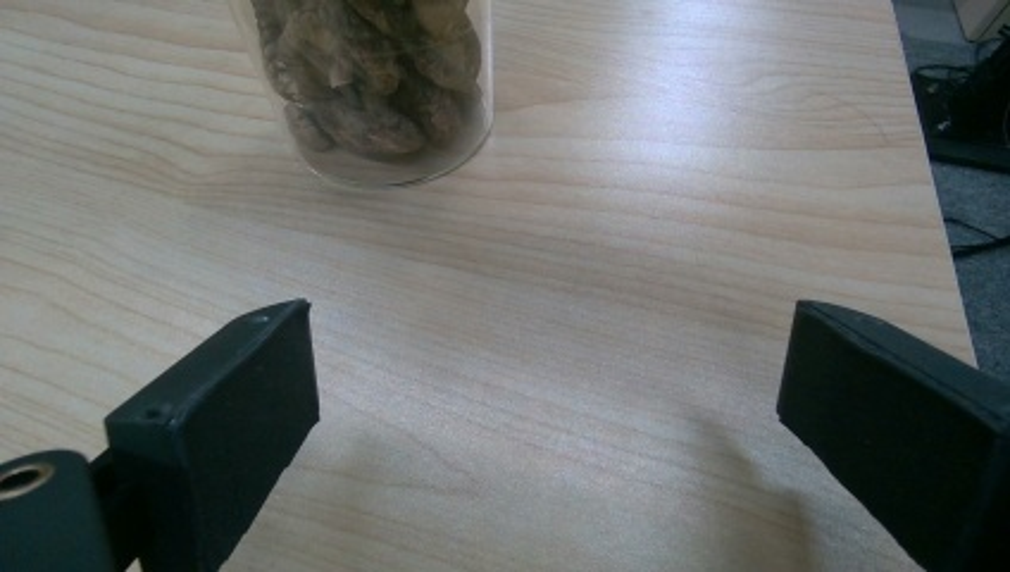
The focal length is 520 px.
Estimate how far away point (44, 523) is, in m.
0.047
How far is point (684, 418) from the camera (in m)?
0.111
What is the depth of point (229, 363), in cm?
6.4
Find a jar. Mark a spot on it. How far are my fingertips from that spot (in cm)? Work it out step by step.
Where the fingertips would meet: at (545, 315), depth ≈ 11.2 cm
Jar: at (372, 65), depth ≈ 12.0 cm
Forward = object depth − fingertip depth = 12.0 − 11.2 = 0.8 cm
Right of the fingertips ≈ -3.9 cm
Down from the fingertips ≈ -5.7 cm
Total distance = √(forward² + right² + down²) = √(0.8² + (-3.9)² + (-5.7)²) = 7.0 cm
